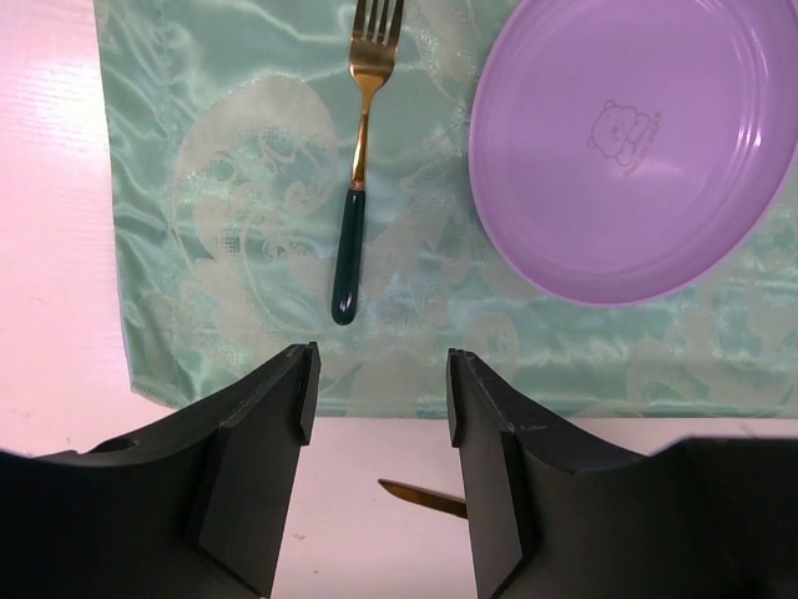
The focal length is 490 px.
**What lateral correction lines the TCP up with the cloth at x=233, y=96?
Options: left 3.2 inches | right 3.2 inches**
left 3.2 inches

**For this frame, decide whether the end effector is aligned with the dark green handle to within 2 inches.
Options: No | Yes**
No

**I want to know how far the cloth is from the camera.
Options: 6.8 inches | 14.4 inches | 9.9 inches | 4.7 inches**
9.9 inches

**Depth estimate for the dark green handle, please.
Options: 11.2 inches | 19.7 inches**
11.2 inches

